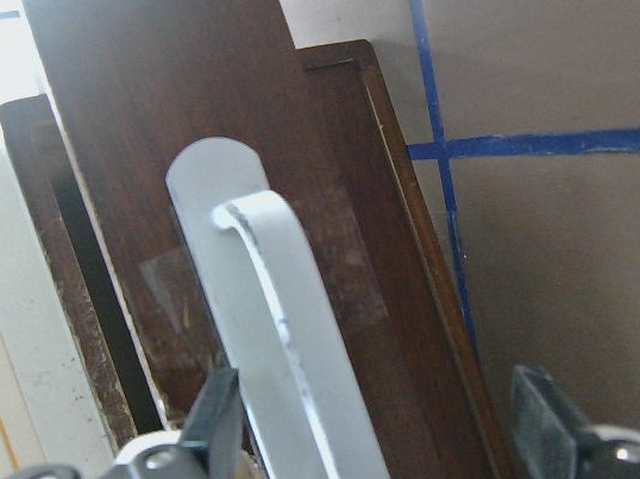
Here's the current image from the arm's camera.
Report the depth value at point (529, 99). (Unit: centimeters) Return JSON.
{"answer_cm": 24.1}
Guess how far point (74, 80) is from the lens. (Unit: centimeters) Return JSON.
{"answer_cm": 15.6}
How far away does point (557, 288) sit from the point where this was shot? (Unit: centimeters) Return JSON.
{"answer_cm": 26.2}
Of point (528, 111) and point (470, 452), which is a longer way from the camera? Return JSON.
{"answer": "point (470, 452)"}
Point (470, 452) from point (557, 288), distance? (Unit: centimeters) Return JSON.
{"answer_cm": 12.0}
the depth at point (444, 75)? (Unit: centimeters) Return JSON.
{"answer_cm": 28.5}
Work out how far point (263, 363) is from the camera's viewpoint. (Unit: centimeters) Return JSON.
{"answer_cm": 15.6}
